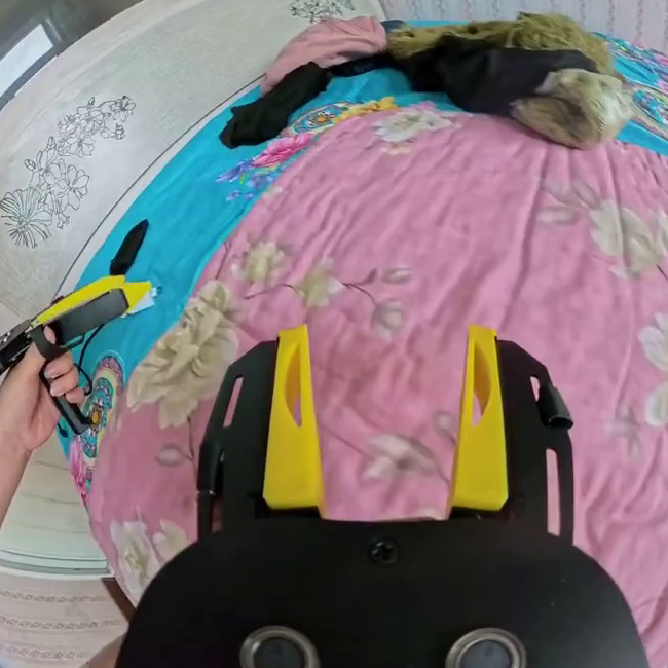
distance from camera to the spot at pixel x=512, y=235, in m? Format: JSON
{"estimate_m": 0.205}
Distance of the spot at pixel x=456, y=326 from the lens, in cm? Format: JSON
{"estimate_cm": 19.3}
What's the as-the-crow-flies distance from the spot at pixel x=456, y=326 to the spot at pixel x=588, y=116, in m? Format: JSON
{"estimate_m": 0.301}
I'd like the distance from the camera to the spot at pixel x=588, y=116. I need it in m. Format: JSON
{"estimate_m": 0.178}
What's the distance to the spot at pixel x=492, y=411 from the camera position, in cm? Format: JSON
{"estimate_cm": 7.2}
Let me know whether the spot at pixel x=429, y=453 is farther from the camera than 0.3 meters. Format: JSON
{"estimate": false}
